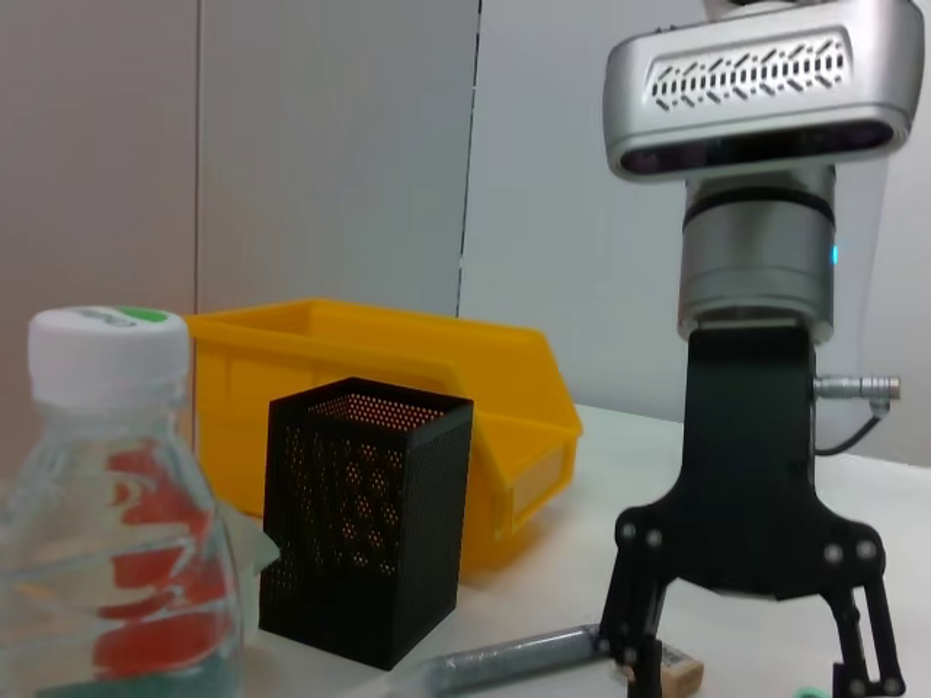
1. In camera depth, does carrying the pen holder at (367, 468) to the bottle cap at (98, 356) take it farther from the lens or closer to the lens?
Closer.
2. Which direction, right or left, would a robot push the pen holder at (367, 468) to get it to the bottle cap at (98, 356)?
Left.
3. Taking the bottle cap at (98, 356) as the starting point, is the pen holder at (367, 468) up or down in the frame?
Down.
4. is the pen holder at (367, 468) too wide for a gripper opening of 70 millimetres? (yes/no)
Yes.
